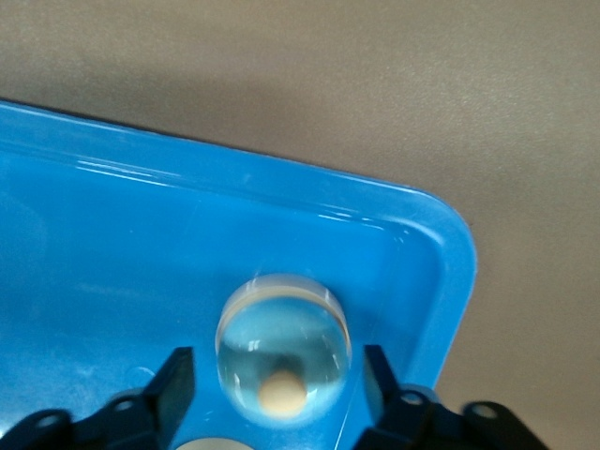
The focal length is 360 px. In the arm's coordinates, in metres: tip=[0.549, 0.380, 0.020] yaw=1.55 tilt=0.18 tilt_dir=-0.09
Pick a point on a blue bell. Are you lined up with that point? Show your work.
Blue bell: pixel (283, 352)
Where the gripper would land: (278, 358)
Offset right in the picture ≈ 0.003 m
Offset up in the picture ≈ 0.013 m
Picture right, in the arm's axes = (cos(yaw), sin(yaw)) = (cos(1.55), sin(1.55)) = (0.021, 1.000)
Picture up, in the arm's axes = (-sin(yaw), cos(yaw)) = (-1.000, 0.021)
Move = offset right × picture right + offset up × picture up = 0.003 × (0.021, 1.000) + 0.013 × (-1.000, 0.021) = (-0.013, 0.003) m
Goal = tip + move = (0.549, 0.380) + (-0.013, 0.003) = (0.536, 0.383) m
Length of the move = √((-0.013)² + 0.003²) = 0.013 m
Lined up (within 0.02 m)? 0.013 < 0.02, so yes
